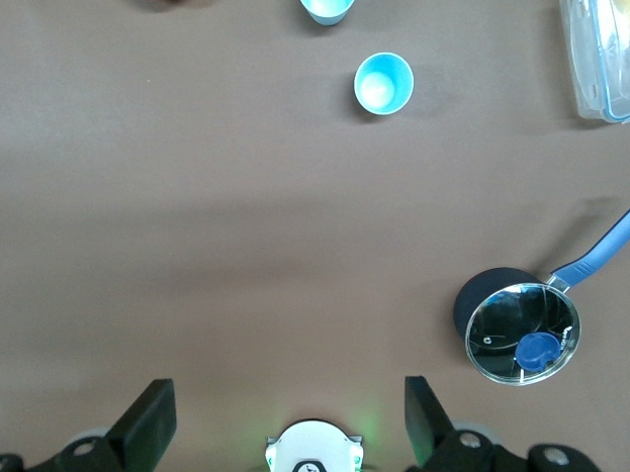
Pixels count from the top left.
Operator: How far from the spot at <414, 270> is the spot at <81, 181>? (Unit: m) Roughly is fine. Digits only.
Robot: 0.57
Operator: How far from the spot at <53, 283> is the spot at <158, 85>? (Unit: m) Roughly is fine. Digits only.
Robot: 0.39
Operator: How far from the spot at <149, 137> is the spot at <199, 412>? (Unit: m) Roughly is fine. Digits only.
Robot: 0.51
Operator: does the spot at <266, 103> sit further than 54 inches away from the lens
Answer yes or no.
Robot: No
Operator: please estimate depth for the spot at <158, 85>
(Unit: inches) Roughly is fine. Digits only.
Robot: 24
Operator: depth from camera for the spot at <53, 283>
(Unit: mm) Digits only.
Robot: 686
